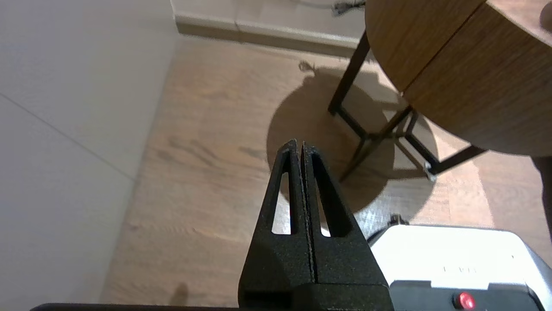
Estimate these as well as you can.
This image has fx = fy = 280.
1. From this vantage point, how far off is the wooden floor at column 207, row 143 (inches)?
31.0 inches.
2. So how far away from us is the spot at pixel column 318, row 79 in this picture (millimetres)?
891 millimetres.
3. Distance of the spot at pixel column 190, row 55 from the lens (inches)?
35.0 inches.
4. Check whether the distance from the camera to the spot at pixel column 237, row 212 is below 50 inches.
Yes.
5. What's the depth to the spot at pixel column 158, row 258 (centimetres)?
71.2 centimetres.
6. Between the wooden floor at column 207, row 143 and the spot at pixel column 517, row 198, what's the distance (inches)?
35.4 inches.
